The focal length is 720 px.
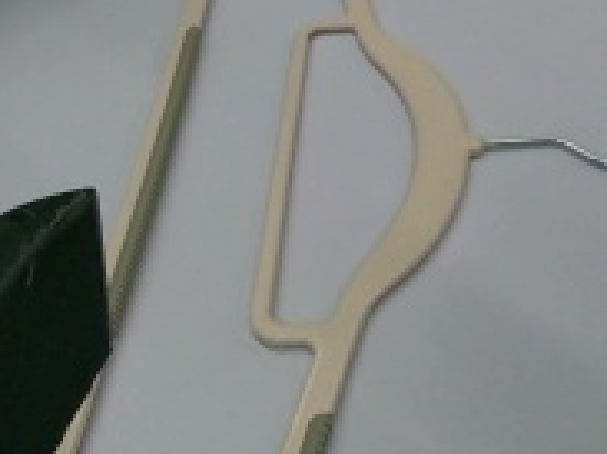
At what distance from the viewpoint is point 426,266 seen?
23.0 centimetres

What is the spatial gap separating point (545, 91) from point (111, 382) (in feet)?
0.602

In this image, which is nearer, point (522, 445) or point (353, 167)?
point (522, 445)

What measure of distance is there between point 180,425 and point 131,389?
21 mm

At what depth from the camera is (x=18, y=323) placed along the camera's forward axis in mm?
75

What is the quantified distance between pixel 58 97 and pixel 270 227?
0.422 ft

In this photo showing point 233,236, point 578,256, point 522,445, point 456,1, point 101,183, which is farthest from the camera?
point 456,1

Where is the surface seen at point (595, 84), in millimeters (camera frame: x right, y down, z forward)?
(110, -54, 262)

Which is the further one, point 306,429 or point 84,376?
point 306,429

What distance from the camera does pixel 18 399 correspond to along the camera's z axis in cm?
7.6

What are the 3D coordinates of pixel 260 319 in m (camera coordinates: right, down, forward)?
(-0.013, 0.028, 0.228)

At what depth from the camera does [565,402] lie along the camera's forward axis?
0.196m

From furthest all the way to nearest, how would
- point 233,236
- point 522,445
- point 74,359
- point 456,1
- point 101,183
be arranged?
1. point 456,1
2. point 101,183
3. point 233,236
4. point 522,445
5. point 74,359

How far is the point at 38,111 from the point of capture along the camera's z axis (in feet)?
1.028

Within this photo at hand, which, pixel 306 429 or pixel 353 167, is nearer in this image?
pixel 306 429

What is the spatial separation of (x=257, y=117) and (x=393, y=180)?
0.214 ft

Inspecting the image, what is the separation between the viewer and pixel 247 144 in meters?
0.278

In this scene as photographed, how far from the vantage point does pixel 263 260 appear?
0.795ft

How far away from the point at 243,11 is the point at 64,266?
265mm

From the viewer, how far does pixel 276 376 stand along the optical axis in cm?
21.9

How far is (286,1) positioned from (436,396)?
20.0 centimetres

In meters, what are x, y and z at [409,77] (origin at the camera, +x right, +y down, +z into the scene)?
(0.042, -0.059, 0.281)

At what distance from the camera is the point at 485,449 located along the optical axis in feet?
0.635
